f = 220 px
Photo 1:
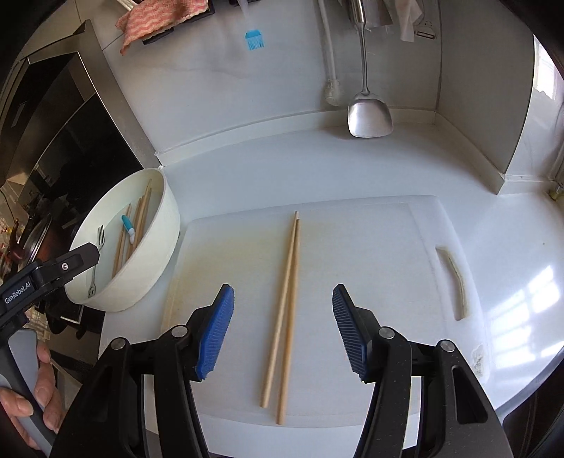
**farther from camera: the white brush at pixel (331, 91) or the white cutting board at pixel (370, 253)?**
The white brush

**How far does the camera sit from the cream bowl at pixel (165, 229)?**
10.9 inches

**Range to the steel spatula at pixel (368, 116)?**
13.7 inches

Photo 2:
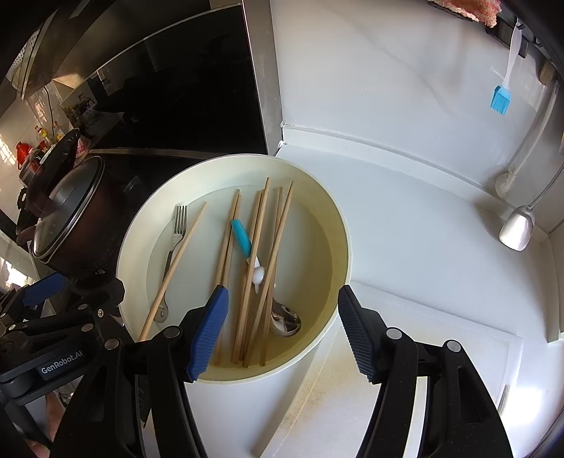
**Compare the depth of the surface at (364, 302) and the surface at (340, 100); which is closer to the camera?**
The surface at (364, 302)

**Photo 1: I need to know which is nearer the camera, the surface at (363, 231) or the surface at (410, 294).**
The surface at (410, 294)

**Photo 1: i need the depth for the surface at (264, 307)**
8.9 inches

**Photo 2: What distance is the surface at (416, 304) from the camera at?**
9.2 inches

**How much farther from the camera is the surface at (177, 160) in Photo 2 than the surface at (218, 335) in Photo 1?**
13.6 inches

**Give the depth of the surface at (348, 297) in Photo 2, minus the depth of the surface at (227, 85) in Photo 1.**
-10.5 inches

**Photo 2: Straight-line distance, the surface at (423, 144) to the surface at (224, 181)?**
13.7 inches

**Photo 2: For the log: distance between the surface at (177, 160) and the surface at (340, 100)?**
14.5 inches

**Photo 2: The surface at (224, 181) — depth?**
12.6 inches

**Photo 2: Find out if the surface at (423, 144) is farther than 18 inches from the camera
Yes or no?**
No

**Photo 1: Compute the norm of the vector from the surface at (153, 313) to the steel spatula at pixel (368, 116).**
19.7 inches

